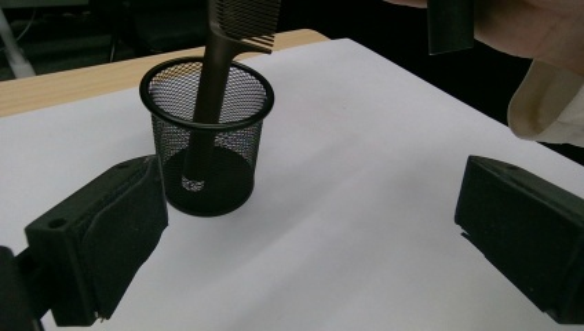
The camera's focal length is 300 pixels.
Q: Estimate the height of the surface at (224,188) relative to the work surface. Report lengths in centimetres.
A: 3.1 centimeters
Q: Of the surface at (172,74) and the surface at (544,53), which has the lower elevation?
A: The surface at (172,74)
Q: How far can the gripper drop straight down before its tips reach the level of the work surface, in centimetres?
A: 13.9 centimeters
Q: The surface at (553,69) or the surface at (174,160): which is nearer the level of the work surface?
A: The surface at (174,160)
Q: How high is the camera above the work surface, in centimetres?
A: 21.6 centimeters
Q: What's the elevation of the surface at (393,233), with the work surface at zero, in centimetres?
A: 0.0 centimeters
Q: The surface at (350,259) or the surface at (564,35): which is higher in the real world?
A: The surface at (564,35)
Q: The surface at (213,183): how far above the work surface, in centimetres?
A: 3.9 centimeters
